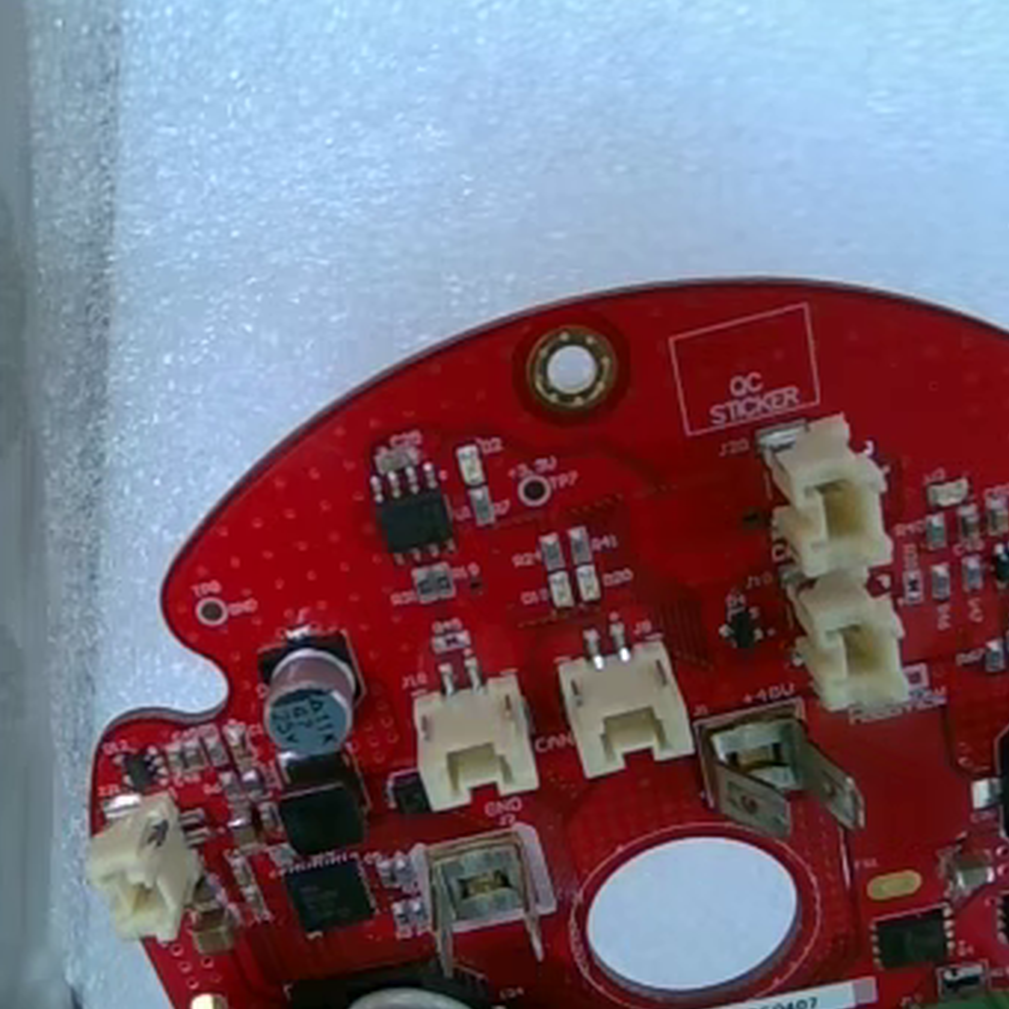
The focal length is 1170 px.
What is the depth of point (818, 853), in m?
0.119
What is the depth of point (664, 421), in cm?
10.3
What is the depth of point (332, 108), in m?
0.111
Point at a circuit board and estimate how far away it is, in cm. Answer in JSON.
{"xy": [616, 613], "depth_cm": 10.9}
